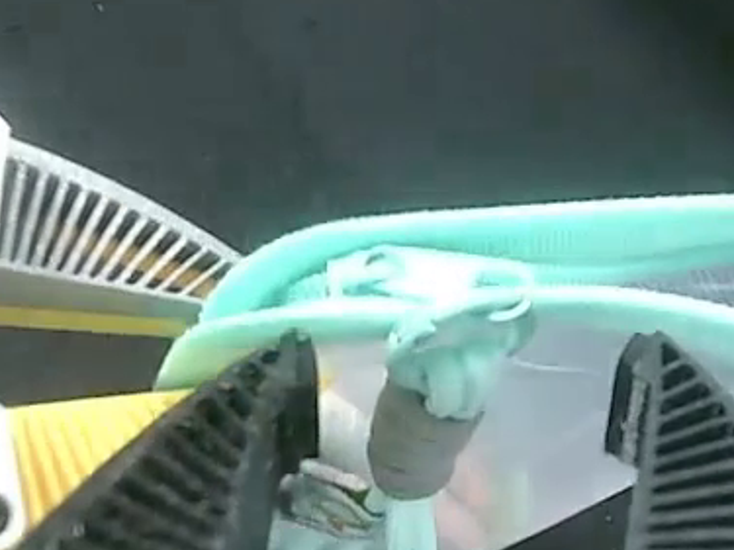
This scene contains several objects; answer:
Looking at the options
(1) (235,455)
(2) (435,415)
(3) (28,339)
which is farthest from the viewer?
(3) (28,339)

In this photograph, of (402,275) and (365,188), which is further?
(365,188)

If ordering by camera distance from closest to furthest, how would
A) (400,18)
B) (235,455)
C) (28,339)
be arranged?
(235,455) < (28,339) < (400,18)

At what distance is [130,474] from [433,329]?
0.050 meters

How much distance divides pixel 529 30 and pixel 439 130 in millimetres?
89

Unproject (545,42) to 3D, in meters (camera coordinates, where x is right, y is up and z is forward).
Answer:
(0.093, 0.122, 0.459)

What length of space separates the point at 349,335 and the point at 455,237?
0.023 m

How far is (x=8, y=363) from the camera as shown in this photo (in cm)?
33.7

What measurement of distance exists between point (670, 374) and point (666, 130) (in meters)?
0.356

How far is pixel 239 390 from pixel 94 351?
0.246 meters

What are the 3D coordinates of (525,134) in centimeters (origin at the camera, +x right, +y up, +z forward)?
(7.7, 6.8, 42.6)

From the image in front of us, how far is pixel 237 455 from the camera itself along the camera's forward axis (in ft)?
0.340

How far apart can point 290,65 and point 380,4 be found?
0.065 metres

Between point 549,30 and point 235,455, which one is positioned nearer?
point 235,455

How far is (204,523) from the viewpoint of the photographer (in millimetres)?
94

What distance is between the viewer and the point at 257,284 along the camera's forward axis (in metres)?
0.136

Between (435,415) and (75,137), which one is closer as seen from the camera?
(435,415)

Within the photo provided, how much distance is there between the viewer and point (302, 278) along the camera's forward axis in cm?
13.7

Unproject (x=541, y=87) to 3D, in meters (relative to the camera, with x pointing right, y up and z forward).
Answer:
(0.088, 0.095, 0.443)

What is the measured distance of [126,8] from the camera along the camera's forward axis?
1.410ft

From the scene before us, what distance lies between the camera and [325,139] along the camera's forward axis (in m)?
0.408

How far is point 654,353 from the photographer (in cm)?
12.0

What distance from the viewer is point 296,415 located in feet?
0.392
